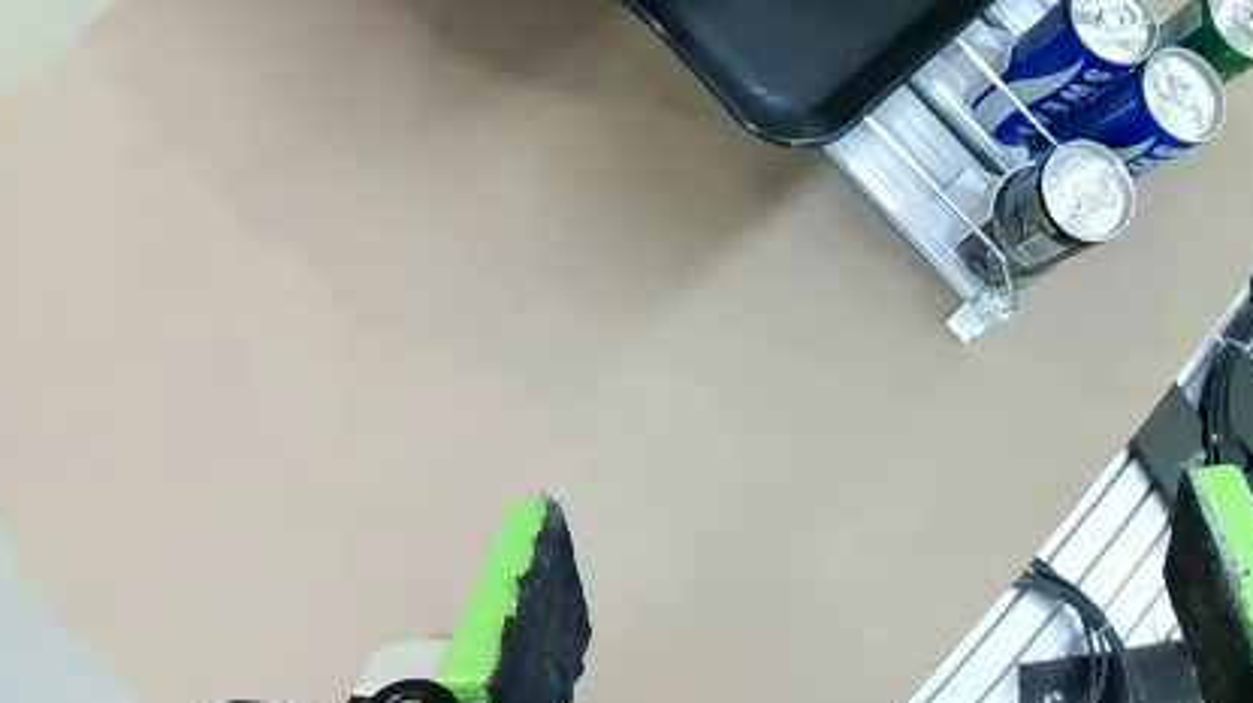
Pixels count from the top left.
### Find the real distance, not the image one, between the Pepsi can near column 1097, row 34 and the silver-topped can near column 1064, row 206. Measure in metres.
Approximately 0.090 metres

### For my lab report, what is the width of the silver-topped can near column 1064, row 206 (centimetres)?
Approximately 5.1 centimetres

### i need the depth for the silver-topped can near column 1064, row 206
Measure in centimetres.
Approximately 52.1 centimetres

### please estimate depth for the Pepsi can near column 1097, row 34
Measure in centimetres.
Approximately 53.2 centimetres

